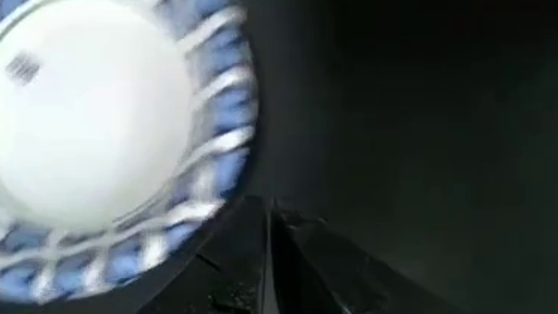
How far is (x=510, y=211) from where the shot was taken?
0.250 m

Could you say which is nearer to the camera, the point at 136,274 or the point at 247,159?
the point at 136,274

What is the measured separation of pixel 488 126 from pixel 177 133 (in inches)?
6.18

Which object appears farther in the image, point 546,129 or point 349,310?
point 546,129

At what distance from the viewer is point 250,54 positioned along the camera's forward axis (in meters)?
0.255

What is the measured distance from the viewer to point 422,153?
9.93 inches

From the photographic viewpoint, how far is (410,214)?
251 millimetres

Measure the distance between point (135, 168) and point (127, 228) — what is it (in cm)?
3.8

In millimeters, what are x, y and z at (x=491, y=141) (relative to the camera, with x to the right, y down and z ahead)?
(104, -8, 252)

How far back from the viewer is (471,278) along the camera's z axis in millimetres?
249

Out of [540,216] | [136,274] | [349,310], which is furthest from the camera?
[540,216]

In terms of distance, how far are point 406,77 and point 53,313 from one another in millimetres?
224

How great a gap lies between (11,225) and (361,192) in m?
0.179

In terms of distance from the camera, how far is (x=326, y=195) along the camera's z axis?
0.828ft

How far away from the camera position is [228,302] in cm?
6.1

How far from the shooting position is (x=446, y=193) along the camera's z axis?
9.90 inches

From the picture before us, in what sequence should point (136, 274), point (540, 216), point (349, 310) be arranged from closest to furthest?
point (349, 310) → point (136, 274) → point (540, 216)

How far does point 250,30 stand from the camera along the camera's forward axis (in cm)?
25.7

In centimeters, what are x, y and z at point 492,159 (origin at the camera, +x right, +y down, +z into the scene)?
(10.5, 0.1, 25.2)

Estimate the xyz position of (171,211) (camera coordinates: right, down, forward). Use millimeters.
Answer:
(-49, 24, 217)

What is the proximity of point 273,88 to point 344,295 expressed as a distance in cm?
19.8

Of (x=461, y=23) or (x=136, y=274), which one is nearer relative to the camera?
(x=136, y=274)

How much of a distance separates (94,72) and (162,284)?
0.120 metres
